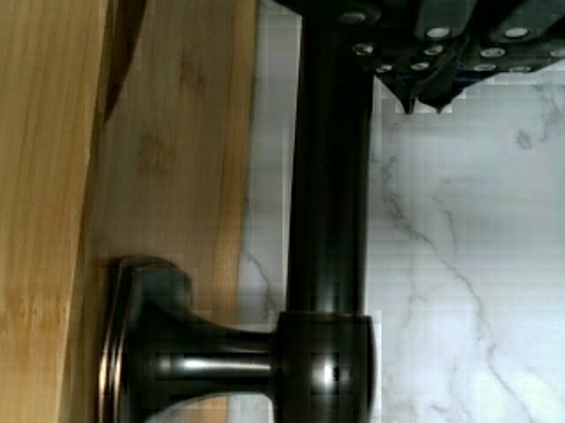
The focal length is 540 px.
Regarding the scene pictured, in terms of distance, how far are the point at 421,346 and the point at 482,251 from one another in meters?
0.045

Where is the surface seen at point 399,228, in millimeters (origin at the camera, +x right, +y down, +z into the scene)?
(48, 7, 221)

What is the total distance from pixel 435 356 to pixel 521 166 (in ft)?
0.276

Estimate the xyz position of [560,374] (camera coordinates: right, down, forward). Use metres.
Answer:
(0.106, 0.062, 0.204)

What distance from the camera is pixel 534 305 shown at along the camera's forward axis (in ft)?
0.684

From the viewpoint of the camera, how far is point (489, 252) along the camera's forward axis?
8.41 inches

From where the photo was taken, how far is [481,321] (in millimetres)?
210

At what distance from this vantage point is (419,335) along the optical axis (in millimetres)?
213

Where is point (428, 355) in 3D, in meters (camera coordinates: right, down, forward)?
(0.057, 0.056, 0.211)

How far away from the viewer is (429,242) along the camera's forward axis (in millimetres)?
218

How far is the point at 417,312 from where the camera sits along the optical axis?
21.5 cm

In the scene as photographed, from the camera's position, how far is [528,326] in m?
0.208

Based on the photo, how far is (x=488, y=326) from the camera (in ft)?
0.687

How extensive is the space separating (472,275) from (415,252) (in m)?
0.024

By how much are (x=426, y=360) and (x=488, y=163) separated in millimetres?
83

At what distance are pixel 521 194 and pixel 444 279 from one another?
0.046m

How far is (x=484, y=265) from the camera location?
0.213 meters
